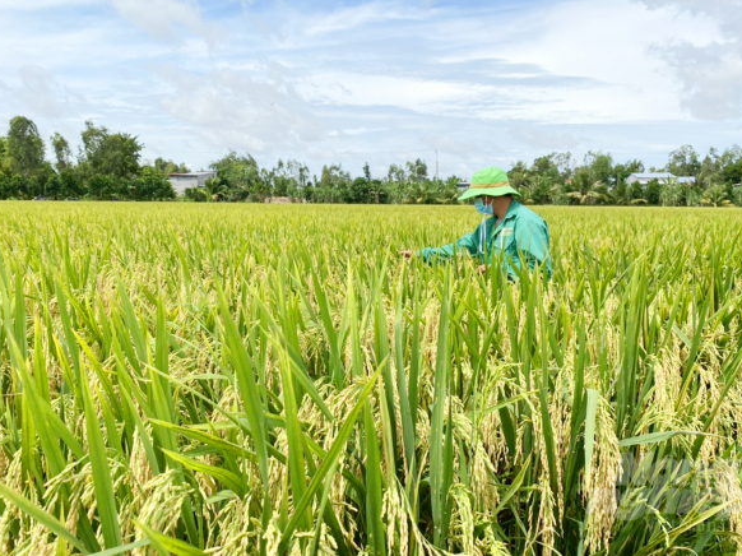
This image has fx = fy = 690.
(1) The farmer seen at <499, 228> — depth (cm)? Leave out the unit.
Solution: 349.4
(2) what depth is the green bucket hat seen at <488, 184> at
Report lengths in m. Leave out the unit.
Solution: 3.398
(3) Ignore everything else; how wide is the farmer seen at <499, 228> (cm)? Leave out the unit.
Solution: 48.4
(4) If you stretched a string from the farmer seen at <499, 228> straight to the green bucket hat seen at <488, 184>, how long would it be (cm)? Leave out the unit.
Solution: 24.7
